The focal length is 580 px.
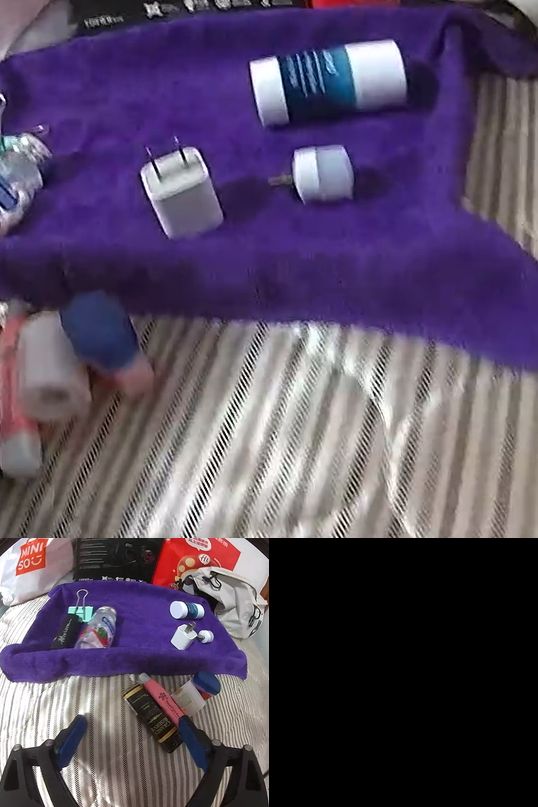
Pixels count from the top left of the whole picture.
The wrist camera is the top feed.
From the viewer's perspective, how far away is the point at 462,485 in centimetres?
16.4

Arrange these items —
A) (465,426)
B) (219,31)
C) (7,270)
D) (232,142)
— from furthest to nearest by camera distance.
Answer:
(219,31) > (232,142) > (7,270) > (465,426)

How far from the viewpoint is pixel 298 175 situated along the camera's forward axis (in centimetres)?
24.7

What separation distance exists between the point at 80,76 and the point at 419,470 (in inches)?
13.96

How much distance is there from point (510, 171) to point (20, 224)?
0.254m

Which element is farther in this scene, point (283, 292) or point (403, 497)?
point (283, 292)

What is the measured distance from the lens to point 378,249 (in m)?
0.185

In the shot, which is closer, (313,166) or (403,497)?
(403,497)

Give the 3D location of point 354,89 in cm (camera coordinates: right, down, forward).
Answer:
(4.0, -9.1, 28.0)

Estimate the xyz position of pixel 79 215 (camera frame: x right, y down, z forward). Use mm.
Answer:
(-98, -30, 293)

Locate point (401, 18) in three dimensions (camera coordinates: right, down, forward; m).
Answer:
(0.072, -0.149, 0.313)

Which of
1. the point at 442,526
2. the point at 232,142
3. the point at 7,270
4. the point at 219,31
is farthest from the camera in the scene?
the point at 219,31

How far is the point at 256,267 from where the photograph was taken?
0.660 ft

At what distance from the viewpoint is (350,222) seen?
245 millimetres

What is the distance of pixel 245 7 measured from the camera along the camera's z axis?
424 mm

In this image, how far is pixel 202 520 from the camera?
0.571 ft

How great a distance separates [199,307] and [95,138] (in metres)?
0.172

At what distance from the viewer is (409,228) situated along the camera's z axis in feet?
0.628

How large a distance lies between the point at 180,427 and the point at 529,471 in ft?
0.392

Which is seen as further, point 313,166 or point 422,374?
point 313,166

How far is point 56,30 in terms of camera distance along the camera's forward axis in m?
0.478

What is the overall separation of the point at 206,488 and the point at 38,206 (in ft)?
0.652

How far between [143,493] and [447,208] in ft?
0.464
